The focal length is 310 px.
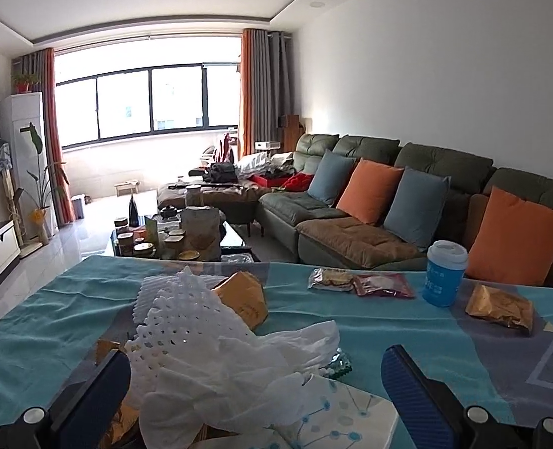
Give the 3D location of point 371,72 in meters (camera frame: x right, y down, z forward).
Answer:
(0.838, -1.352, 2.397)

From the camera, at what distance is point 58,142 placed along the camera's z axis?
298.9cm

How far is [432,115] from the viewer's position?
6.055 feet

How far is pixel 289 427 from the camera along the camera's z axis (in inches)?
6.33

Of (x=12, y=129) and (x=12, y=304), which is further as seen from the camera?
(x=12, y=129)

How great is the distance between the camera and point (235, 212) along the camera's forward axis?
258.0 centimetres

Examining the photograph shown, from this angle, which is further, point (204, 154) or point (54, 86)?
point (204, 154)

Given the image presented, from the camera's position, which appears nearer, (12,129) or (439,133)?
(439,133)

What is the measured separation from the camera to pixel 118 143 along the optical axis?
4385 millimetres

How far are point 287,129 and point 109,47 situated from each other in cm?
270.9

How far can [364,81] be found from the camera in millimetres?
2505

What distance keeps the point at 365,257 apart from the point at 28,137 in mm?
3499

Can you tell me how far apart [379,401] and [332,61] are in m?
3.36

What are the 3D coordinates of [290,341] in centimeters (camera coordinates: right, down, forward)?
(1.3, 9.9, 24.8)

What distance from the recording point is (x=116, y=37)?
9.919 ft

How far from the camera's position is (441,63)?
1672mm

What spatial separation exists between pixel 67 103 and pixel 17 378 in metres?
5.22
